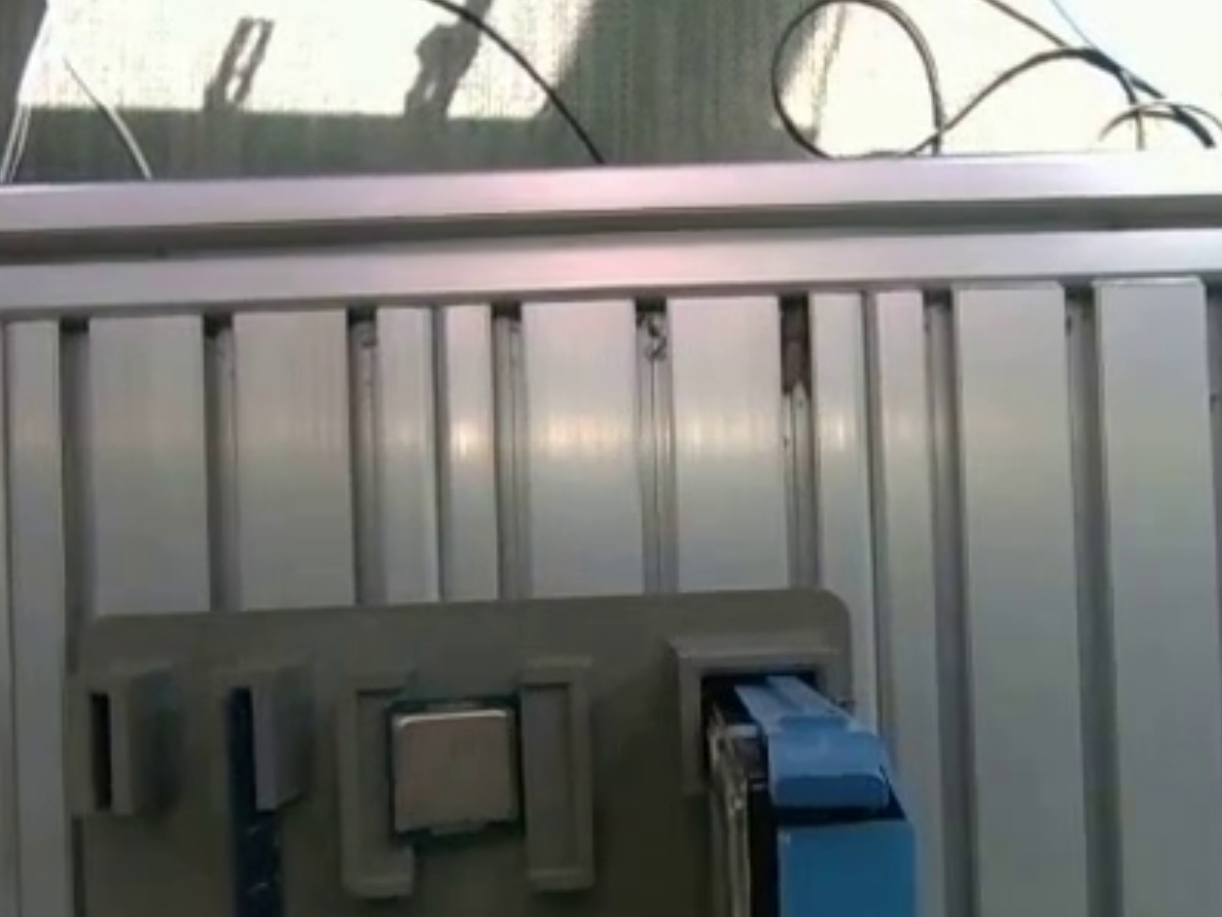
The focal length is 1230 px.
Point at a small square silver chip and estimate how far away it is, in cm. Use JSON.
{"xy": [448, 764], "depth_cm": 31.8}
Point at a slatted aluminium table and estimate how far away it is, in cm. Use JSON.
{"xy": [1186, 727], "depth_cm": 34.1}
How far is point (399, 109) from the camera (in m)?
1.19
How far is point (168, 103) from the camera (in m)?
1.19
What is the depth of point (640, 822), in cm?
32.6
